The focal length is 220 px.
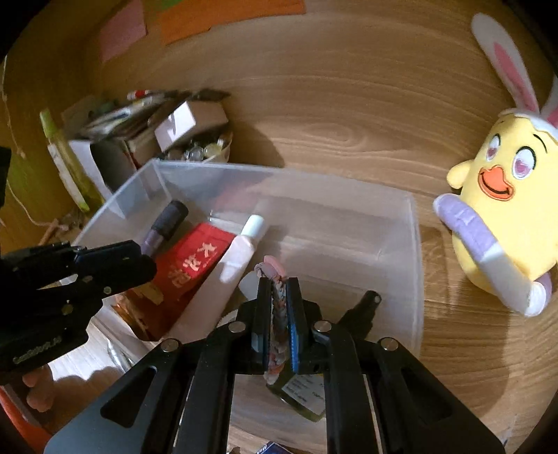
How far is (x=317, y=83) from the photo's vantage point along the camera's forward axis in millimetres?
197

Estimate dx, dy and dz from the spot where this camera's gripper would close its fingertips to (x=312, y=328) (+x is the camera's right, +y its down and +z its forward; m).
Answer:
(0.013, 0.001, -0.052)

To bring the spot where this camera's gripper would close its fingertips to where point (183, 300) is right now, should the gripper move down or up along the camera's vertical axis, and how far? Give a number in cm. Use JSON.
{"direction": "down", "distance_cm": 2.0}

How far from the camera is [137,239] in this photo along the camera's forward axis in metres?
0.20

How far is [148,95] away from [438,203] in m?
0.41

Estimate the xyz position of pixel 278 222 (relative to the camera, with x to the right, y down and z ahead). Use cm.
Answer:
(0.3, -0.9, 20.7)

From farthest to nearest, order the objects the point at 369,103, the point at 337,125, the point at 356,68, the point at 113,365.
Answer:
the point at 337,125
the point at 369,103
the point at 356,68
the point at 113,365

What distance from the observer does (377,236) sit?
0.17 metres

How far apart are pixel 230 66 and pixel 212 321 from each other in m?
0.28

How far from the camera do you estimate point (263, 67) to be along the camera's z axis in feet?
0.66

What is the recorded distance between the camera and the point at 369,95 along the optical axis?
0.18 meters

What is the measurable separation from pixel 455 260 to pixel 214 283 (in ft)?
0.80

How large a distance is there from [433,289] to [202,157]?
0.936ft

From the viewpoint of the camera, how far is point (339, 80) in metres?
0.18

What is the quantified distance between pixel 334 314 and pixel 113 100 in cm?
52.1

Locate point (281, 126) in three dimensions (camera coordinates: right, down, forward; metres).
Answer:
(0.008, -0.135, 0.253)

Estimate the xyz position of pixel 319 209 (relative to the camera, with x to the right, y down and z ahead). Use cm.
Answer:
(3.7, -1.8, 17.6)

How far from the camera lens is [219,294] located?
6.38 inches

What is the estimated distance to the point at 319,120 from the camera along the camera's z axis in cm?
23.0

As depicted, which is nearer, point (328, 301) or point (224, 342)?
point (224, 342)

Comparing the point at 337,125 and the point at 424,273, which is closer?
the point at 424,273

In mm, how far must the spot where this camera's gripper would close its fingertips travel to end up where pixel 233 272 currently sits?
57

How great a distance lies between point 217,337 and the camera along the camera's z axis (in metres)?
0.07

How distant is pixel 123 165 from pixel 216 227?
0.17m

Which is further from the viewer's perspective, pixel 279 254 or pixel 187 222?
pixel 187 222

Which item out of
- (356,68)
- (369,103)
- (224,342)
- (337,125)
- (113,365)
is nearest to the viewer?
(224,342)

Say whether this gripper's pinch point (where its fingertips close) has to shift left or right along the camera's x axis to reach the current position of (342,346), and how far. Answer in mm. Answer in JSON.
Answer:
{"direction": "right", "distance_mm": 22}
